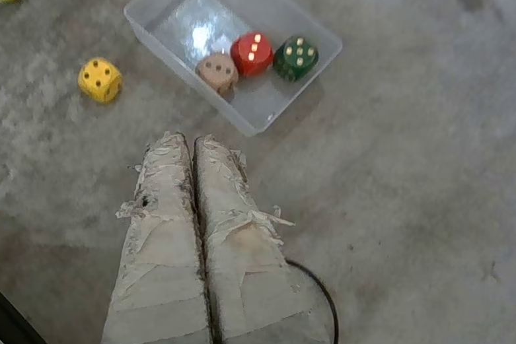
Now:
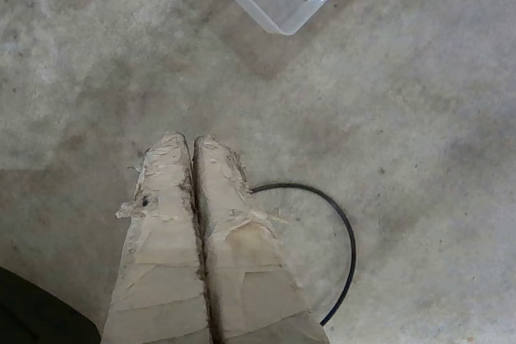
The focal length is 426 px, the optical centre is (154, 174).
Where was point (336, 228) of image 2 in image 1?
[318, 300]
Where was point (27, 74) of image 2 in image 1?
[55, 165]
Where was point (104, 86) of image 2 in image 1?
[117, 176]
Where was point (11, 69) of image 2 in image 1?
[42, 162]
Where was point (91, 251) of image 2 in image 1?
[98, 320]
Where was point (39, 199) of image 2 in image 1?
[55, 271]
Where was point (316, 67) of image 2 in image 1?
[286, 162]
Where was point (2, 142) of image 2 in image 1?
[29, 221]
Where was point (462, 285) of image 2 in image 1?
out of view
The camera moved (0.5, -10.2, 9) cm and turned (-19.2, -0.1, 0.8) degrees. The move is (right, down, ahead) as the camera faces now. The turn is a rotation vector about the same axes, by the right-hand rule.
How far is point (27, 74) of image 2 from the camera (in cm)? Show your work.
Match in image 1: (55, 165)
Lens distortion: small
Without the rotation = (55, 165) rotated by (19.2, 0.1, -0.8) degrees = (48, 17)
Disparity in y = 17 - 74 = -57 px
Pixels from centre = 17 - 174 = -157 px
Depth = (focal length × move down - pixels from centre × move ahead) / disparity = (426 × (-10.2) - (-157) × 9) / (-57) = (-4345.2 - (-1413)) / (-57) = -2932.2 / (-57) = 51.4 cm
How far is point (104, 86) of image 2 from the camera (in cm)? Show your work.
Match in image 1: (117, 176)
Lens distortion: small
Without the rotation = (117, 176) rotated by (19.2, 0.1, -0.8) degrees = (115, 28)
Disparity in y = 28 - 86 = -58 px
Pixels from centre = 28 - 174 = -146 px
Depth = (focal length × move down - pixels from centre × move ahead) / disparity = (426 × (-10.2) - (-146) × 9) / (-58) = (-4345.2 - (-1314)) / (-58) = -3031.2 / (-58) = 52.3 cm
